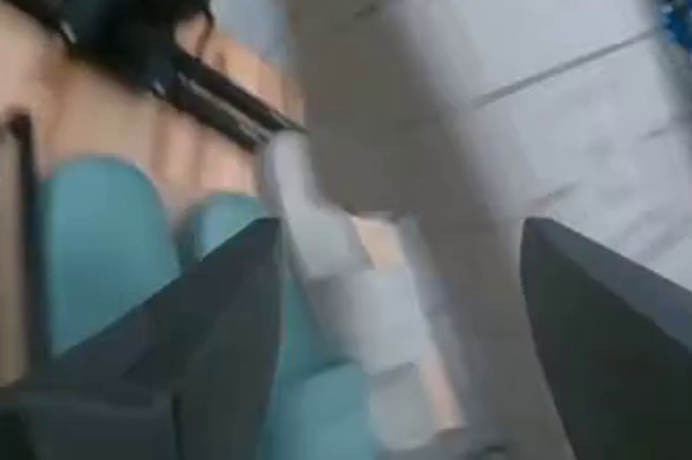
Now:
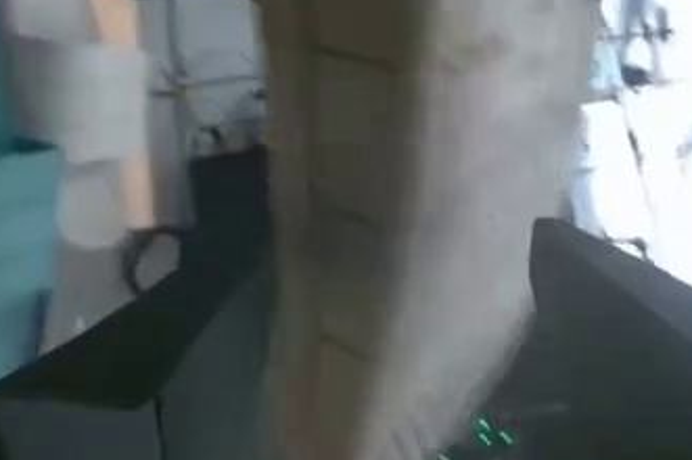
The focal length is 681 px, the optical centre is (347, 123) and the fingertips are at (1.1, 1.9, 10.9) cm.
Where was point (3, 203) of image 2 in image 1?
[323, 414]
